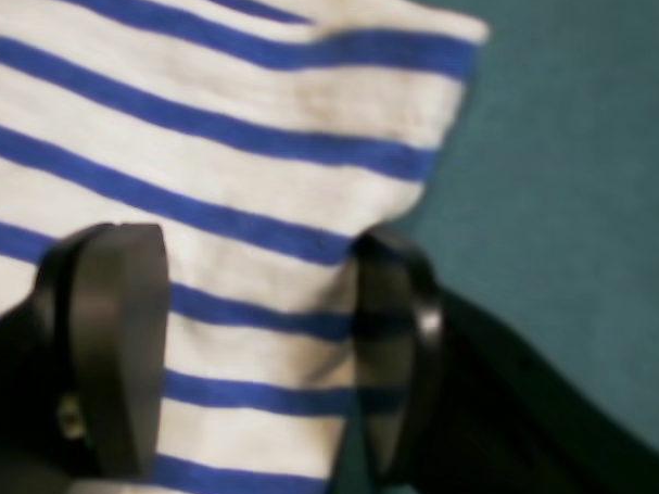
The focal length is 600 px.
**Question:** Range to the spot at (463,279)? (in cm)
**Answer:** About 11.0 cm.

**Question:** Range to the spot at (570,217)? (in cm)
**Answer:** About 10.8 cm.

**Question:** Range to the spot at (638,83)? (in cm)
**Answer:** About 10.7 cm.

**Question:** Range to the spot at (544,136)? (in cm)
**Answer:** About 10.9 cm.

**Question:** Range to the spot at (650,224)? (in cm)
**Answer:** About 10.6 cm.

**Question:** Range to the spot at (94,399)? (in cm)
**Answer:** About 7.9 cm.

